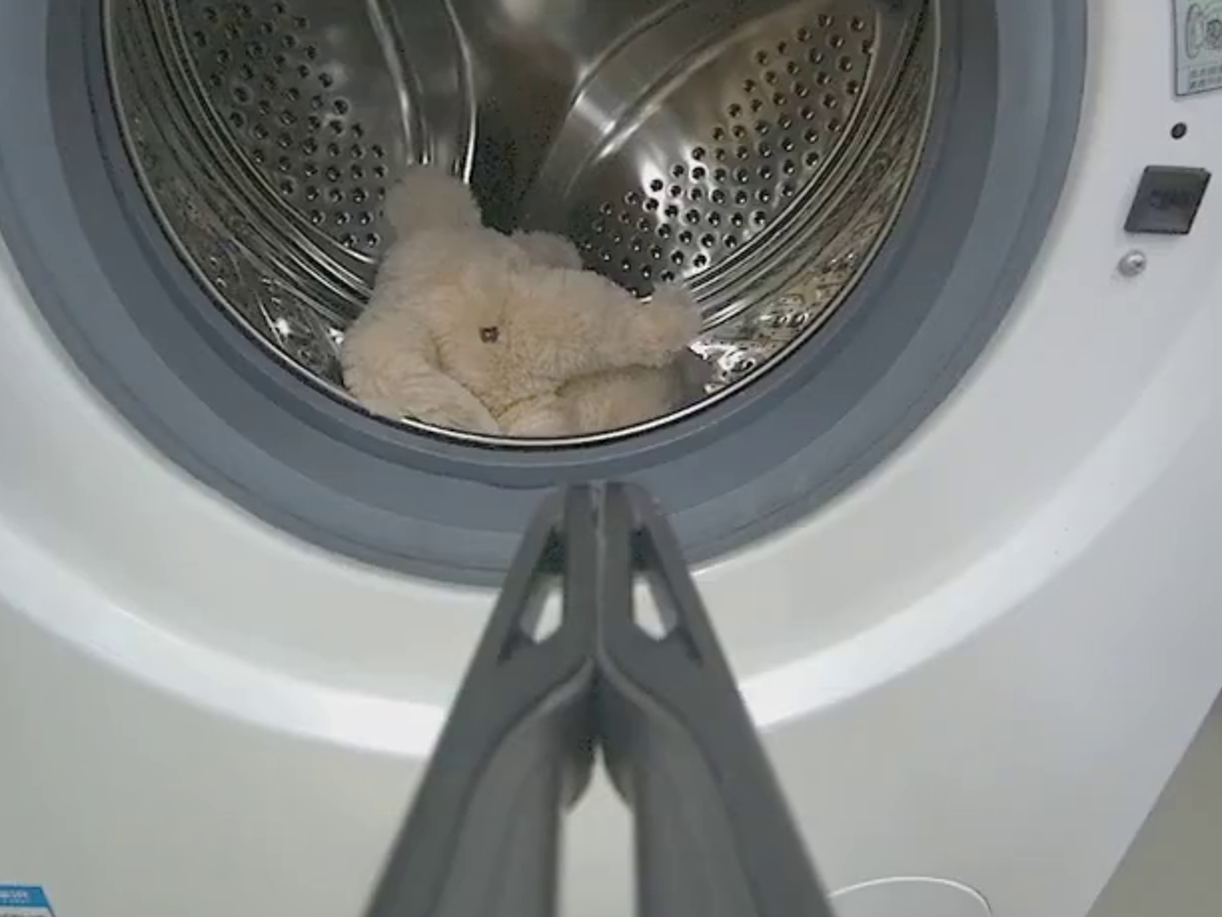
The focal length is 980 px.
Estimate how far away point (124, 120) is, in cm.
36.8
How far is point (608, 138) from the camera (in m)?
0.66
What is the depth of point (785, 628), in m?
0.41
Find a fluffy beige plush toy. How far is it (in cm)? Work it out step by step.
Pixel: (500, 342)
Opposite edges: (377, 283), (679, 375)
Size in pixels = sqrt((679 - 377)^2 + (375 - 283)^2) = 316 px
Actual size: about 15.8 cm
Distance from the camera = focal length * actual size / size in pixels = 980 * 15.8 / 316 = 49.0 cm
